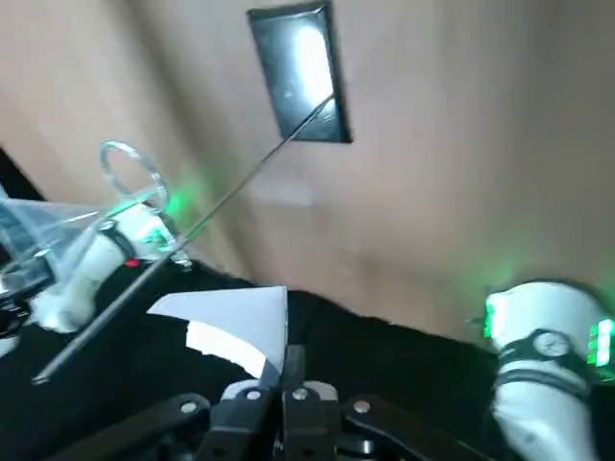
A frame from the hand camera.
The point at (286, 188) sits 0.758 meters from the camera.
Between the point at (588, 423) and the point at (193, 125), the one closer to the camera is the point at (588, 423).
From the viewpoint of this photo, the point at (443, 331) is 0.834 meters away.
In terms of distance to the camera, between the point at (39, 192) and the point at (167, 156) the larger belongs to the point at (39, 192).
